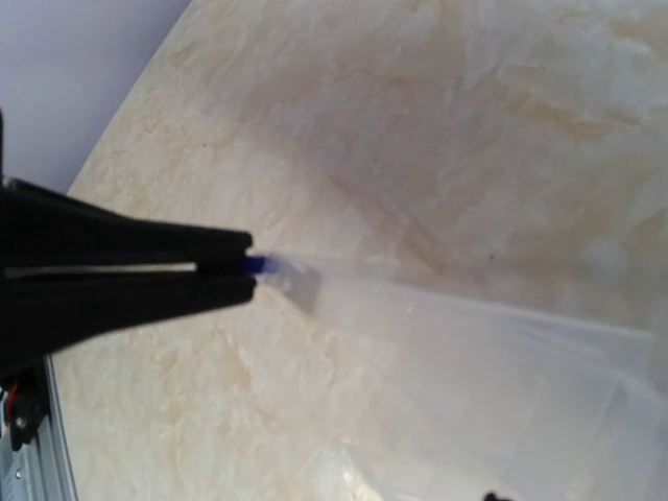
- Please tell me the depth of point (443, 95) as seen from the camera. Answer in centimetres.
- That's 25.5cm.
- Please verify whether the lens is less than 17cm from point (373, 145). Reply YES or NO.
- NO
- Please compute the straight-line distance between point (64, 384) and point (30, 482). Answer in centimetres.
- Estimated: 9.1cm.
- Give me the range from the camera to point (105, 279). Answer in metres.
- 0.100m from the camera.
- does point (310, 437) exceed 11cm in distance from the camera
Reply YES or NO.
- YES
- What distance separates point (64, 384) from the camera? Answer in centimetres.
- Somewhere near 42.8cm.
